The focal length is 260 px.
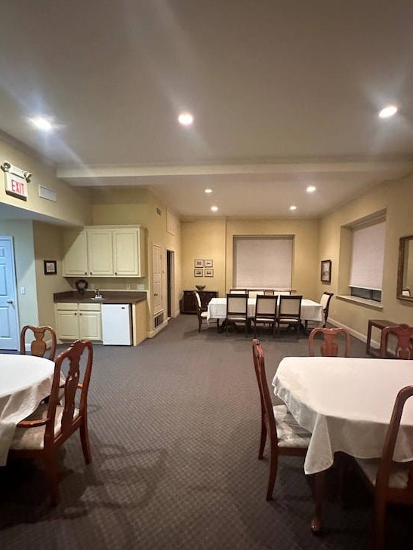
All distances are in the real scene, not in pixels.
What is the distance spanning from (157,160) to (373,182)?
400 cm

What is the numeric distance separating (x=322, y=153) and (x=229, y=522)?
4233mm

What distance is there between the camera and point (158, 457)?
1.94m

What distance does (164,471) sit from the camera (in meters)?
1.80

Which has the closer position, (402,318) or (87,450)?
(87,450)

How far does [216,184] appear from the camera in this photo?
5099 mm

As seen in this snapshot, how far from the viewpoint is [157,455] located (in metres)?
1.97

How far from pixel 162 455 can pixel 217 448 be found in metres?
0.45

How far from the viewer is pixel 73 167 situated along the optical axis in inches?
168

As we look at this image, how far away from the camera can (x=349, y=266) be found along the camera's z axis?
6316mm

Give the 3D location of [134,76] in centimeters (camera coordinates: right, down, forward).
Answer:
(-62, -169, 236)

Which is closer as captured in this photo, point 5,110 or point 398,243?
point 5,110

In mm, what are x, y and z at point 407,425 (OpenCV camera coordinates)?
(966, 725, 1159)

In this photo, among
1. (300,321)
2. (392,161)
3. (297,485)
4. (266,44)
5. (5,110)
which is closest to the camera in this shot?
(297,485)

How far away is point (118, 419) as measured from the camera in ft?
8.04

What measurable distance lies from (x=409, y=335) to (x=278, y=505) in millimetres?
1864

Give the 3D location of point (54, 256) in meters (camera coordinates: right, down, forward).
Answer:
(-2.89, -0.33, 5.07)

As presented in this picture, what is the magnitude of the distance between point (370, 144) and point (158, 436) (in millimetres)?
4282

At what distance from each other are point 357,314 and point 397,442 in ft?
16.2

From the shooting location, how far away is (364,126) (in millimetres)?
3032

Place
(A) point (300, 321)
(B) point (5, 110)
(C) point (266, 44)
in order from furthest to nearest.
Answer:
1. (A) point (300, 321)
2. (B) point (5, 110)
3. (C) point (266, 44)

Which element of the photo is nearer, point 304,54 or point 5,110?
point 304,54

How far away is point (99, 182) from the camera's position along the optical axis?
14.9 ft
